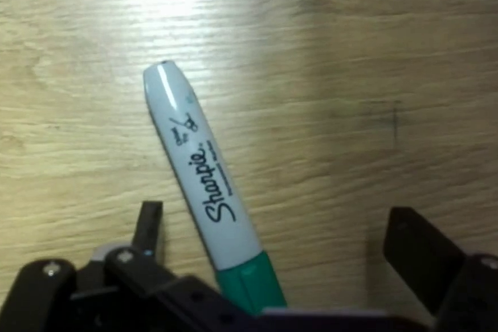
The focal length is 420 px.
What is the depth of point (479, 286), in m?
0.10
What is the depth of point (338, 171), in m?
0.19
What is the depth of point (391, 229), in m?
0.16
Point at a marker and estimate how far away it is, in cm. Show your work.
Position in the image: (239, 257)
Endpoints: (186, 199), (231, 180)
Apparent span = sqrt((231 - 186)**2 + (199 - 180)**2) = 49 px
Actual span ~ 2.0 cm
Distance = focal length * actual span / apparent span = 420 * 2.0 / 49 = 17.1 cm
